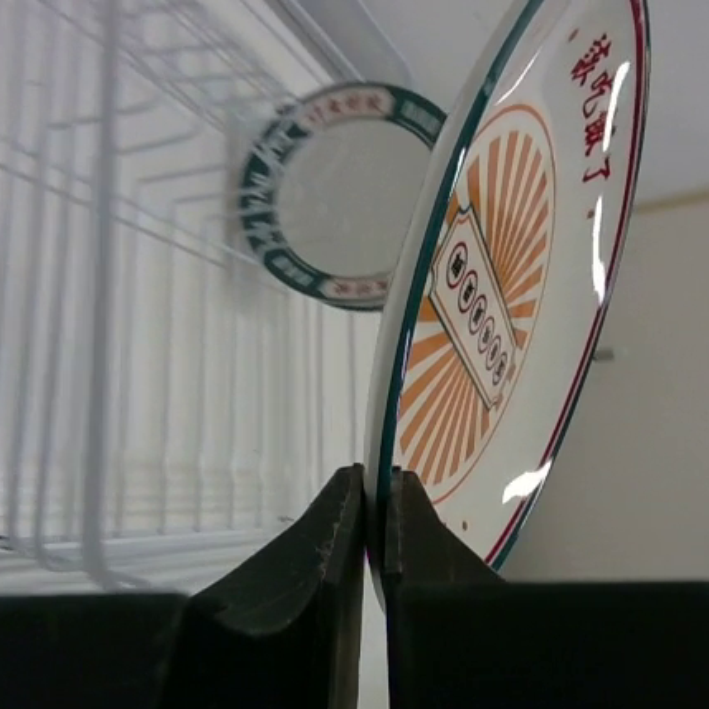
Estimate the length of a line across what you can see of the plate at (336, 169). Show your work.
True span ≈ 17.1 cm
Opposite edges: (295, 287), (363, 84)
Span in pixels = √((363 - 295)² + (287 - 84)²) = 214 px
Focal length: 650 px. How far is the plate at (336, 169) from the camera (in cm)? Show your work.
Distance from the camera = focal length · true span / span in pixels = 650 · 17.1 / 214 = 51.9 cm
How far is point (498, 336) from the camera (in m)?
0.215
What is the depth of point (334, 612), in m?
0.074
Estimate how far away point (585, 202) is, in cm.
23.8
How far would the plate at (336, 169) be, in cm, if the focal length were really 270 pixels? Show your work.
Distance from the camera = focal length · true span / span in pixels = 270 · 17.1 / 214 = 21.6 cm
